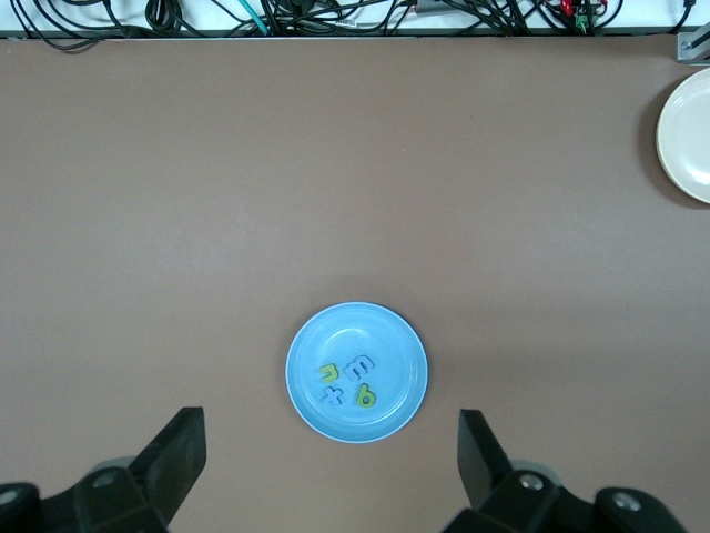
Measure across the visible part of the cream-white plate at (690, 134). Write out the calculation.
True size ≈ 15.5 cm
Opposite edges: (682, 82), (682, 190)
Size in pixels = 190 − 82 = 108 px
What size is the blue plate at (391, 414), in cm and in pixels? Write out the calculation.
True size ≈ 20.0 cm
Opposite edges: (285, 373), (427, 373)
Size in pixels = 427 − 285 = 142 px
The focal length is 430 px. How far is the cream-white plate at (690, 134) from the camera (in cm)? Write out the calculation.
Depth = focal length × true size ÷ size in pixels = 430 × 15.5 ÷ 108 = 61.7 cm
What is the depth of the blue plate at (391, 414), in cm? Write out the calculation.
Depth = focal length × true size ÷ size in pixels = 430 × 20.0 ÷ 142 = 60.6 cm
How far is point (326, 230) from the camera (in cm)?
63.2
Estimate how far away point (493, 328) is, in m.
0.629
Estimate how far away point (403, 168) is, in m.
0.632
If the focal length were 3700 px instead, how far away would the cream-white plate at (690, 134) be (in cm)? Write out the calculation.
Depth = focal length × true size ÷ size in pixels = 3700 × 15.5 ÷ 108 = 531.0 cm
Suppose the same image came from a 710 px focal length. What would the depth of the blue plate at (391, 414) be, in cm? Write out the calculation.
Depth = focal length × true size ÷ size in pixels = 710 × 20.0 ÷ 142 = 100.0 cm
